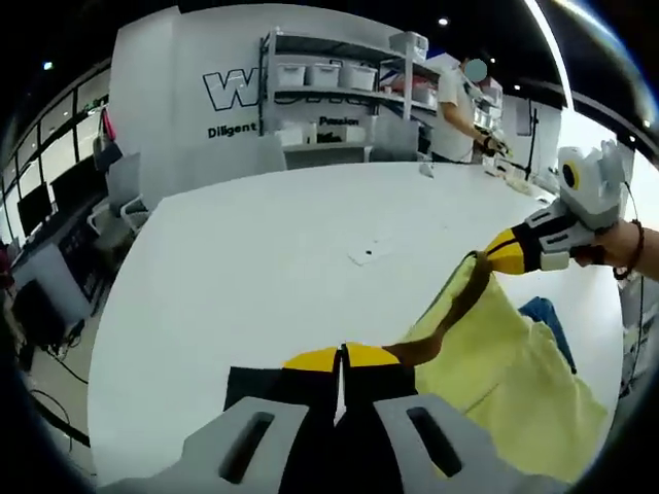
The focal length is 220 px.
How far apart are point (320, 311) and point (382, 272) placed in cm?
11.6

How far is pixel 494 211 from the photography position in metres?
0.559

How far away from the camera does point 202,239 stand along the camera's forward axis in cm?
38.7

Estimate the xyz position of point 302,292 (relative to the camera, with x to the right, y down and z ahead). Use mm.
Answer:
(-43, 60, 281)

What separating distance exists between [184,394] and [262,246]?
273 millimetres

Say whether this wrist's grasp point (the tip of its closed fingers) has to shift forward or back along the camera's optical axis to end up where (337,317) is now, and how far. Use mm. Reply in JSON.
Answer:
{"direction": "forward", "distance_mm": 125}

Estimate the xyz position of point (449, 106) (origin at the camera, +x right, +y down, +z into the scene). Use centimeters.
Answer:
(72.4, -88.4, 102.4)

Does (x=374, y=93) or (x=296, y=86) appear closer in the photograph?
(x=296, y=86)

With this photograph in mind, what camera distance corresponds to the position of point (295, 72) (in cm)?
144.0

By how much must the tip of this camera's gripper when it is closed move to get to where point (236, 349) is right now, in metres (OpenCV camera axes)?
(-0.105, 0.062, 0.078)

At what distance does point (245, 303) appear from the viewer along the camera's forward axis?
0.260 meters

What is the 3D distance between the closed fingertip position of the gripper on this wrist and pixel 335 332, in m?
0.116

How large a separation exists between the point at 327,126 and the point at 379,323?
105.43 inches

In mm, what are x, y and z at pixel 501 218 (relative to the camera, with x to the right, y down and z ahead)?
(508, -85, 516)

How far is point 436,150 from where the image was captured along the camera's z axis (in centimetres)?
130.3

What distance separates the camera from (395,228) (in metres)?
0.430

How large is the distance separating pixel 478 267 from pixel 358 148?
2.261 metres

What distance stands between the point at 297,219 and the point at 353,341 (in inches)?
11.80

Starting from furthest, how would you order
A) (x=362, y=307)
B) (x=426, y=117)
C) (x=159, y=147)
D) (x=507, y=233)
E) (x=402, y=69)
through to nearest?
(x=426, y=117)
(x=402, y=69)
(x=159, y=147)
(x=362, y=307)
(x=507, y=233)

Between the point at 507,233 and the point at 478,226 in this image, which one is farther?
the point at 478,226

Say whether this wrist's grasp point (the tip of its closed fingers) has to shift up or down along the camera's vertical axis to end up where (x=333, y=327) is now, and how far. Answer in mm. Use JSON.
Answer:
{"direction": "down", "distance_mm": 41}

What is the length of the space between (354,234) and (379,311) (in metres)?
0.184

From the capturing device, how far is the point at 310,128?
1.789 m

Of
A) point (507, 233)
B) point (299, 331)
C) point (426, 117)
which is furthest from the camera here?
point (426, 117)

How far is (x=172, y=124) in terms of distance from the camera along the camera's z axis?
1461mm

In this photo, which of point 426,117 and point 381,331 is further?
point 426,117

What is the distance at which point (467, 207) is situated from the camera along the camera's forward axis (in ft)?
1.849
